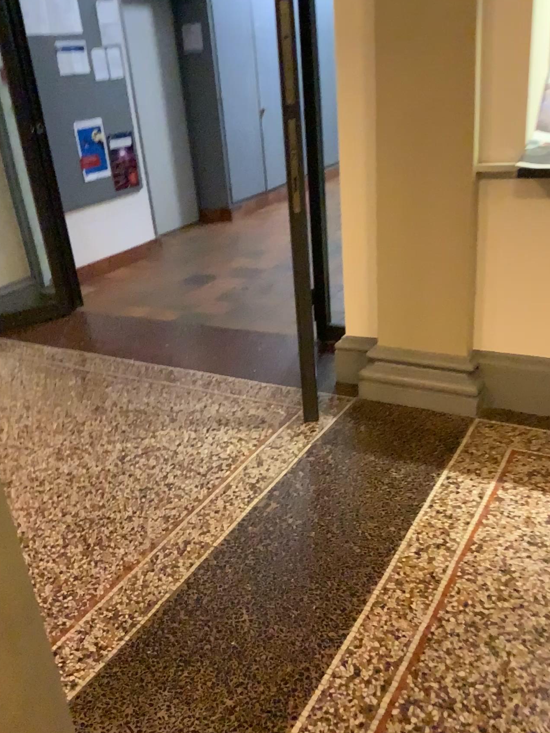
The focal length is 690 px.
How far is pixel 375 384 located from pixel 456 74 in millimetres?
1279

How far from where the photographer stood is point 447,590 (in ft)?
6.36

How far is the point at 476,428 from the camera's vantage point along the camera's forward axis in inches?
108

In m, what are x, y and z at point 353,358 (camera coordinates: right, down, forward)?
(0.36, -0.04, 3.12)

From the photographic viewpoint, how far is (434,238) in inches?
108

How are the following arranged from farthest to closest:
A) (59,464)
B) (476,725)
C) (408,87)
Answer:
(59,464)
(408,87)
(476,725)

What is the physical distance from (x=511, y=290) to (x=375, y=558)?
126 cm

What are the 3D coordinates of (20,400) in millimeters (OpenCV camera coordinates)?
(-1284, 170, 3439)

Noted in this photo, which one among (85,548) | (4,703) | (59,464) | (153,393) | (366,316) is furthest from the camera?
(153,393)

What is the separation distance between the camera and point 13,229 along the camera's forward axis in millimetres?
4641

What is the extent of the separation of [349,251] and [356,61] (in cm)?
76

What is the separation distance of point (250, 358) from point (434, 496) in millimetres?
1553

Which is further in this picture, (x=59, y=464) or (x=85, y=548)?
(x=59, y=464)

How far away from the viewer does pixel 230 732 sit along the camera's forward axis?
1.57m

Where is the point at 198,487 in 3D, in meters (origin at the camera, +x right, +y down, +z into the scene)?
(-0.28, 0.45, 2.54)

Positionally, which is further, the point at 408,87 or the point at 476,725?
the point at 408,87

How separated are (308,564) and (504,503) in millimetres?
704

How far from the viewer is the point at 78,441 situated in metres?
2.96

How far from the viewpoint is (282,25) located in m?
2.30

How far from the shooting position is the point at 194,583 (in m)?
2.05

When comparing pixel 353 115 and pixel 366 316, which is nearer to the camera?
pixel 353 115

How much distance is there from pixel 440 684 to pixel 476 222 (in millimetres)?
1731

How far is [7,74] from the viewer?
159 inches
